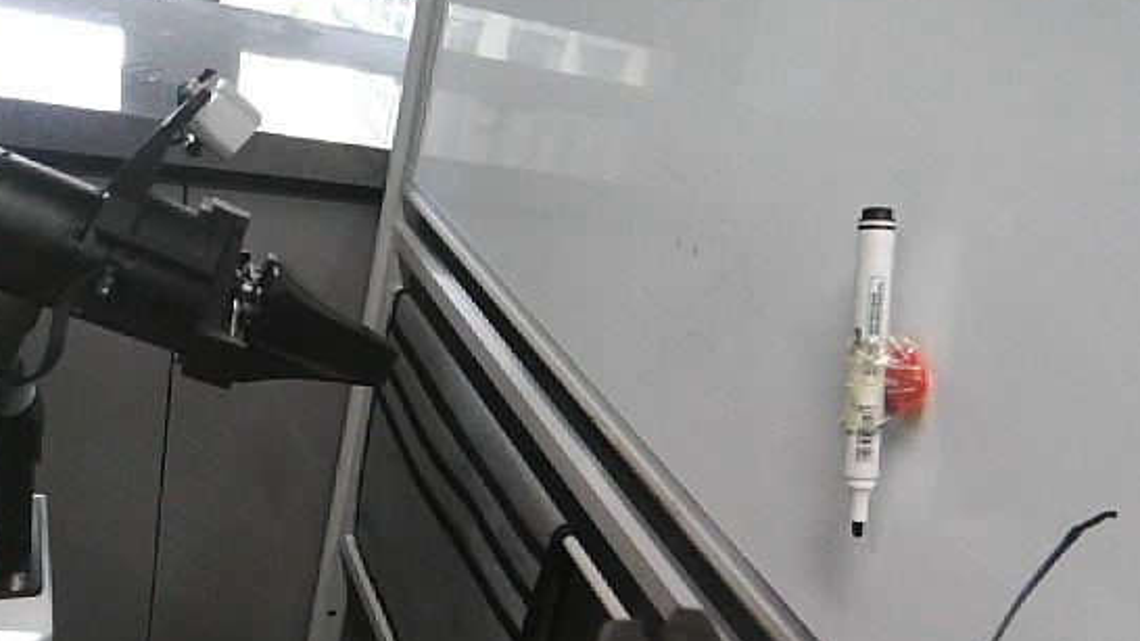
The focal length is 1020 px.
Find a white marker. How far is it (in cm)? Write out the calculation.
Location: (865, 416)
Edges: (857, 535), (878, 208)
Size in the image = √((878 − 857)² + (535 − 208)²) = 328 px
Actual size ≈ 13.5 cm
Distance = focal length × actual size ÷ size in the image = 1020 × 13.5 ÷ 328 = 42.0 cm
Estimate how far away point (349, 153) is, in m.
0.964
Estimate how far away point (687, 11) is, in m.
0.564
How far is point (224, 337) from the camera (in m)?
0.426
